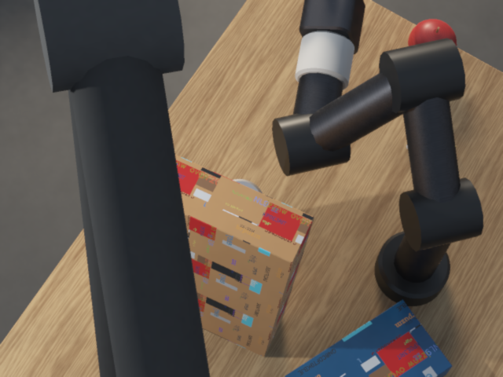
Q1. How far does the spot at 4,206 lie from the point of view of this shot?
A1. approximately 2.33 m

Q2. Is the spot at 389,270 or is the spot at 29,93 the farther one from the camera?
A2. the spot at 29,93

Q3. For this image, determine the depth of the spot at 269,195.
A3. approximately 1.63 m

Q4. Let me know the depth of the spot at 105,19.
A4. approximately 0.80 m

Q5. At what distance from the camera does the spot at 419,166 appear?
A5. approximately 1.41 m

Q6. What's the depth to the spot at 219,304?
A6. approximately 1.46 m

